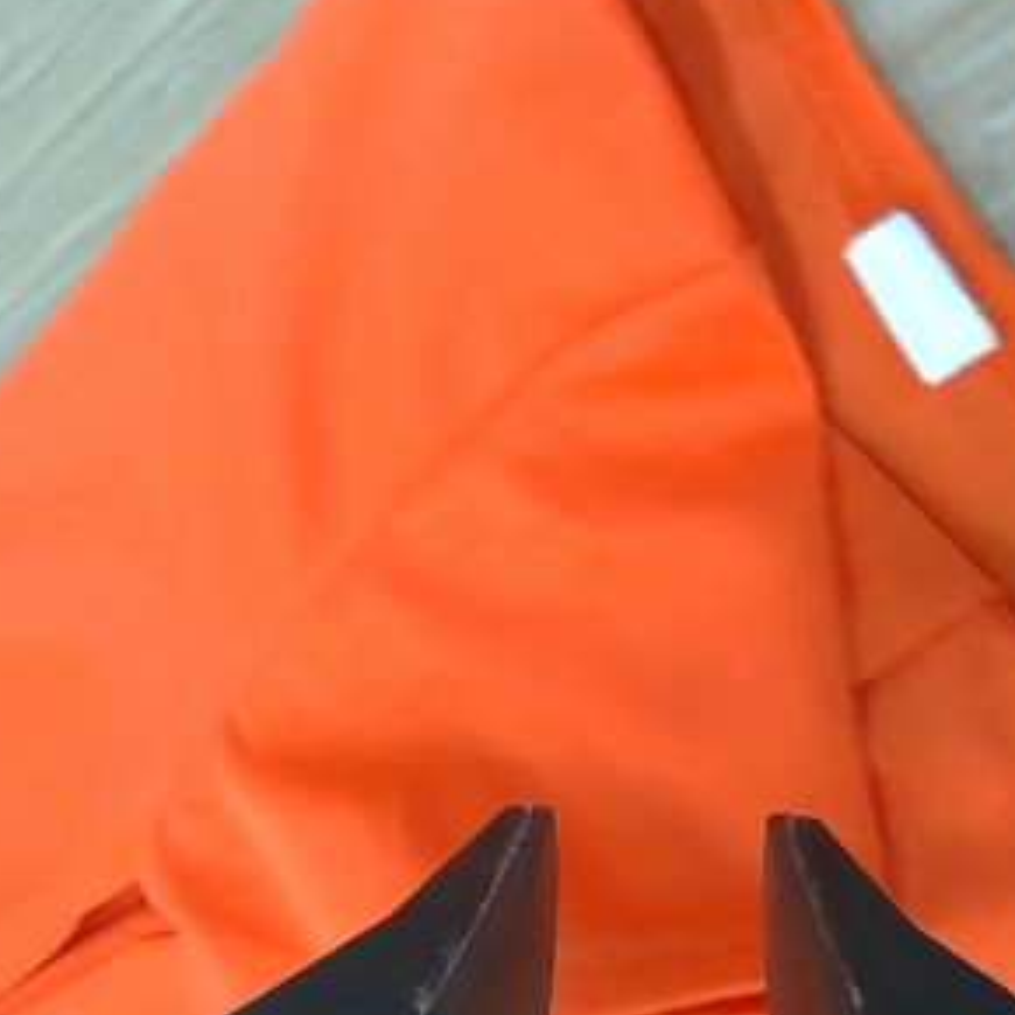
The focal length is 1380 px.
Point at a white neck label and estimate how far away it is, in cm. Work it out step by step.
Position in the image: (918, 295)
Endpoints: (873, 227), (966, 367)
Apparent size = sqrt((966 - 873)^2 + (367 - 227)^2) = 168 px
Physical size: about 2.7 cm
Depth = focal length * physical size / apparent size = 1380 * 2.7 / 168 = 22.2 cm
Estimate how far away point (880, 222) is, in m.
0.220
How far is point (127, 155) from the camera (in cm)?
28.6
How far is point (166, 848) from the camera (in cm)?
29.7
